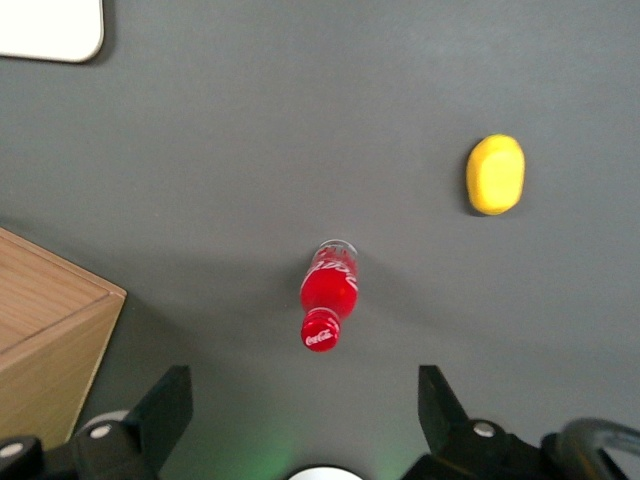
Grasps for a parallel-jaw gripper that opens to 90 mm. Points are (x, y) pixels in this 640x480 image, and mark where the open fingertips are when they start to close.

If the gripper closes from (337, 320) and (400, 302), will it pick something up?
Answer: No

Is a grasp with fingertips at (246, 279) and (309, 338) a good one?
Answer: No

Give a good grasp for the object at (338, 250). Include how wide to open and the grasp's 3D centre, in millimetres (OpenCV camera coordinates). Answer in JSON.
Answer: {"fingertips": [[293, 304], [354, 314]], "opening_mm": 50, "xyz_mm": [-1, 56, 313]}

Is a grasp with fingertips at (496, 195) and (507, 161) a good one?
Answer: No

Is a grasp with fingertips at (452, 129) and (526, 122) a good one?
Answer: No

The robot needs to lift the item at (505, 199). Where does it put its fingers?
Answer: [[450, 170], [527, 179]]

